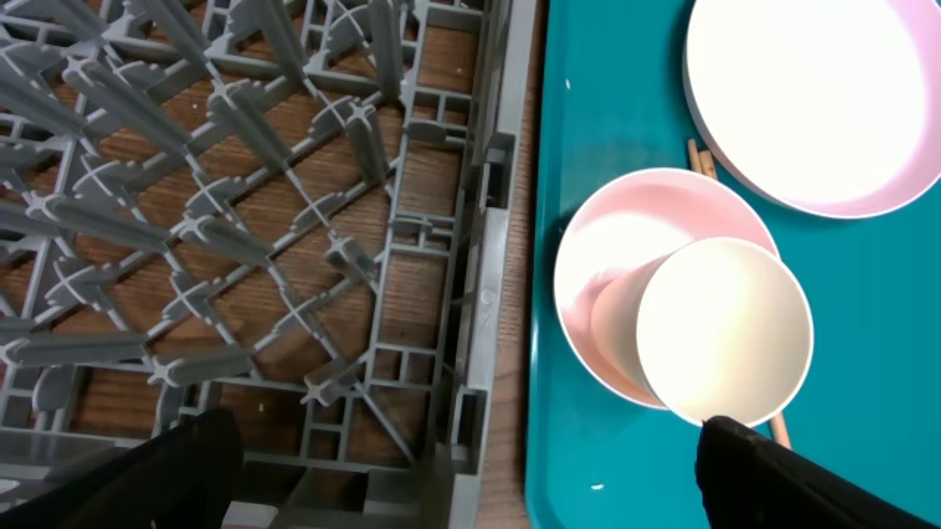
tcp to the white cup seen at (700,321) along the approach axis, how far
0.114 metres
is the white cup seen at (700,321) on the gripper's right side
Yes
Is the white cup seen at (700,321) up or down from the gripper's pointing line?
Down
